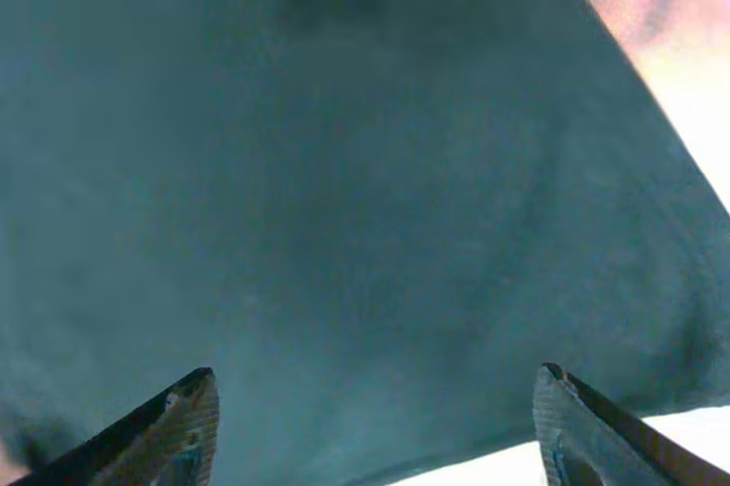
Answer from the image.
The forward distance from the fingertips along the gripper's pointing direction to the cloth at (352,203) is 12.7 cm.
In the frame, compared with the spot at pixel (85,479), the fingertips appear higher.
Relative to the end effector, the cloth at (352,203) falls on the left.
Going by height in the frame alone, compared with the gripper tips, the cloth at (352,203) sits higher.
